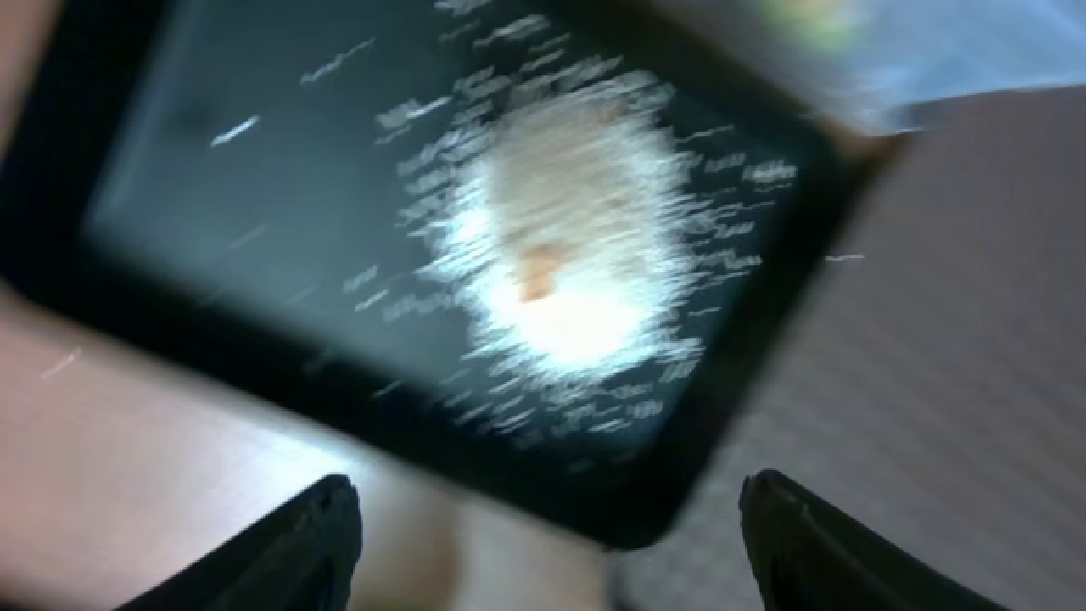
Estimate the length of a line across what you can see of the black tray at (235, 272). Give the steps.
Real size: about 27.4 cm
Edges: (55, 35), (772, 339)
Size in the image = sqrt((772 - 55)^2 + (339 - 35)^2) = 779 px
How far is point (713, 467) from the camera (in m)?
0.266
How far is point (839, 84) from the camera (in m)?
0.231
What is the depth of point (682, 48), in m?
0.222
